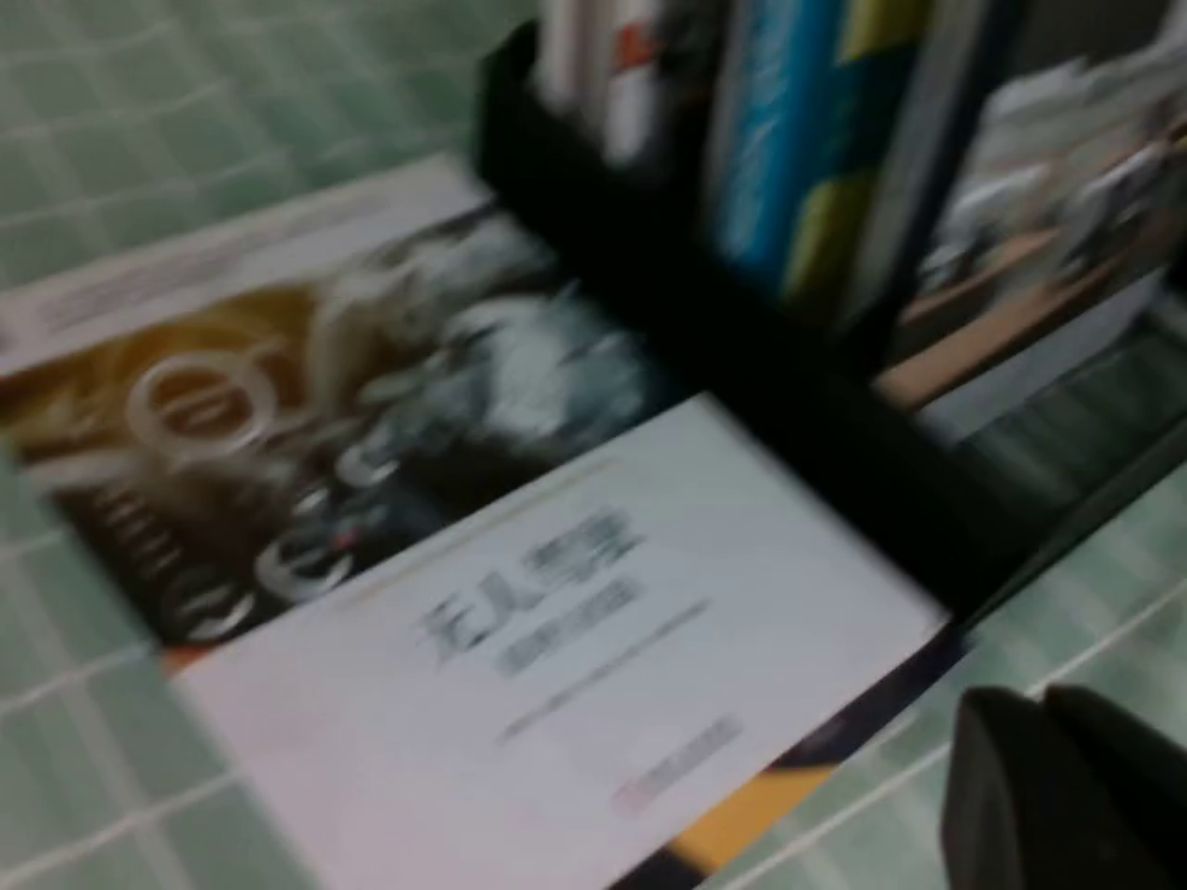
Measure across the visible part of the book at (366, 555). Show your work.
True span ≈ 19.3 cm
Edge pixels: (189, 703), (632, 334)
Apparent span = √((632 − 189)² + (703 − 334)²) = 577 px
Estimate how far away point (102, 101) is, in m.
0.46
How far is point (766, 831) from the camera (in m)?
0.31
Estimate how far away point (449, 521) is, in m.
0.34
